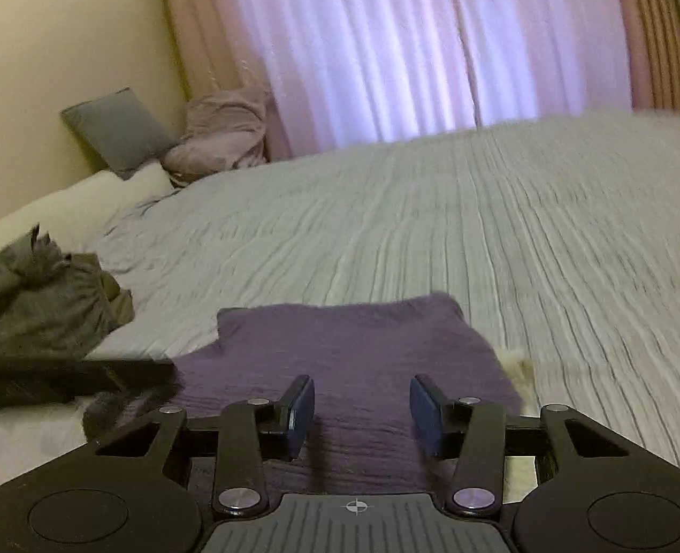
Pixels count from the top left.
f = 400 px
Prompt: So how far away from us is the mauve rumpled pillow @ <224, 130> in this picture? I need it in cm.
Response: Approximately 174.8 centimeters.

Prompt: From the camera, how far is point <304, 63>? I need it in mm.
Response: Approximately 1677 millimeters.

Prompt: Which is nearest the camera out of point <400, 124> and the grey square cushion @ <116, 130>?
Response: The grey square cushion @ <116, 130>.

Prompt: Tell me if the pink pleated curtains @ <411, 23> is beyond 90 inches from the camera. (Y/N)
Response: N.

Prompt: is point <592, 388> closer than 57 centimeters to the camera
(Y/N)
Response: Y.

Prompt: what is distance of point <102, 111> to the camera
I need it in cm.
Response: Approximately 128.6 centimeters.

